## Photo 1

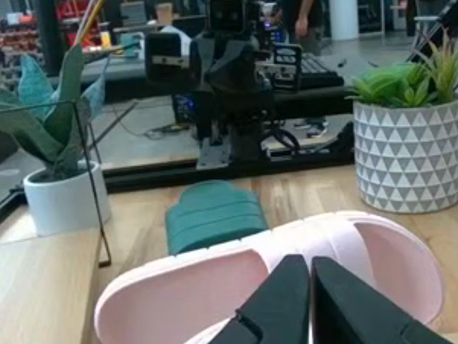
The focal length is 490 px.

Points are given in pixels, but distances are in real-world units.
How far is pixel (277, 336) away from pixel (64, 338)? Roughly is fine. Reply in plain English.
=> Roughly 31 centimetres.
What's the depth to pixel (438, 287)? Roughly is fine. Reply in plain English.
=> Looks like 34 centimetres.
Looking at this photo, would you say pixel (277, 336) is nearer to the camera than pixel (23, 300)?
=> Yes.
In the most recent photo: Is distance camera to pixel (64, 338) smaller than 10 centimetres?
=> No.
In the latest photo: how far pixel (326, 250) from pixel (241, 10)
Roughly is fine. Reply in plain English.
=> They're about 37 centimetres apart.
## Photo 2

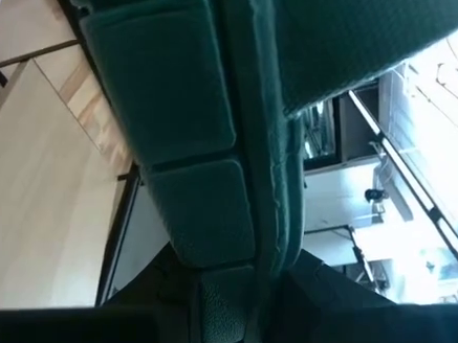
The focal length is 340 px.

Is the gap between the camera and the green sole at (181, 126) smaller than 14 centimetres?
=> Yes.
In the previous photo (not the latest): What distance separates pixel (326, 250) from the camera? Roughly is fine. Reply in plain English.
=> The depth is 32 centimetres.
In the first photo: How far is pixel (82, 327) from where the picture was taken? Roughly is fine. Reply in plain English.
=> 35 centimetres from the camera.
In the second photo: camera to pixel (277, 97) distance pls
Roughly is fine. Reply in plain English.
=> Depth: 7 centimetres.
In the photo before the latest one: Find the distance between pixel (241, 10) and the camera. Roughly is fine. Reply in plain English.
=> Approximately 60 centimetres.
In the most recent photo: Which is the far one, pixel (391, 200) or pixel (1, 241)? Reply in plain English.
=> Pixel (391, 200) is further.
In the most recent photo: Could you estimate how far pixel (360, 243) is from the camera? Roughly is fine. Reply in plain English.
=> I'd say 402 centimetres.
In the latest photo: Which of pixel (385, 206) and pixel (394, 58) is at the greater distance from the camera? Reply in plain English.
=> My answer is pixel (385, 206).
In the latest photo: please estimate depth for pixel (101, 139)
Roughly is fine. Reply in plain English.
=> Pixel (101, 139) sits about 54 centimetres away.
